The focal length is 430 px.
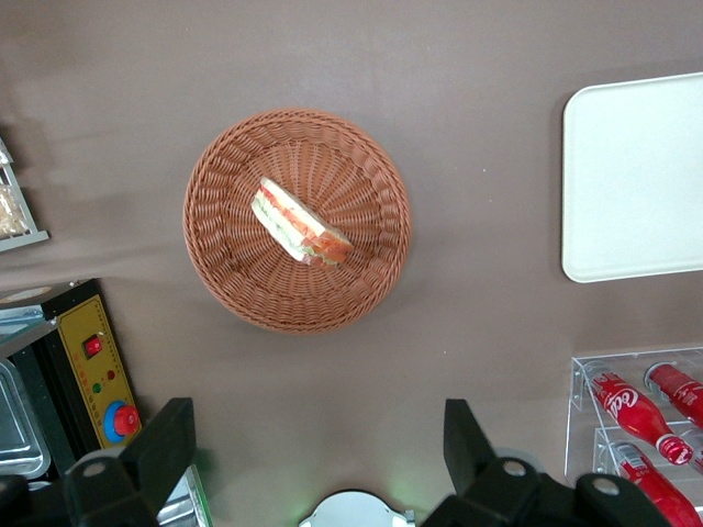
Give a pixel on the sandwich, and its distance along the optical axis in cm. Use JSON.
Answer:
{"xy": [300, 223], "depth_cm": 49.1}

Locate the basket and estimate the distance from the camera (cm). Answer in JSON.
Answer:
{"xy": [220, 264], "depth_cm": 58.6}

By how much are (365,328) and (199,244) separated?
10.46 inches

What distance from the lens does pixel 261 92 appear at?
556 mm

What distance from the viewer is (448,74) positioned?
54.7 centimetres

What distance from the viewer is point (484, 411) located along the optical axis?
0.680 meters

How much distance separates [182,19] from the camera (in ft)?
1.750

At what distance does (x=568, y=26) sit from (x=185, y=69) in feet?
1.608

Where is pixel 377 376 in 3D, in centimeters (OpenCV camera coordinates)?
(3.6, 16.6, 66.4)

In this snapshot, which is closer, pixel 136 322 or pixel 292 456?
pixel 136 322

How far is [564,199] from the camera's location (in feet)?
1.920

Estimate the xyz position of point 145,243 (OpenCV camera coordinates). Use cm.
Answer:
(-30.1, -3.8, 61.2)

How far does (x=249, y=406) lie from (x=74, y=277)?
328 millimetres

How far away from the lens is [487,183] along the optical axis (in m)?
0.584

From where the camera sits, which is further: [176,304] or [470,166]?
[176,304]

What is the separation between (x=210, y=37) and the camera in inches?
21.21

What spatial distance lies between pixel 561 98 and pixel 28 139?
71.5 centimetres

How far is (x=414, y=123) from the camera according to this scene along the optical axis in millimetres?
564

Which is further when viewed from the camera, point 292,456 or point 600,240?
point 292,456
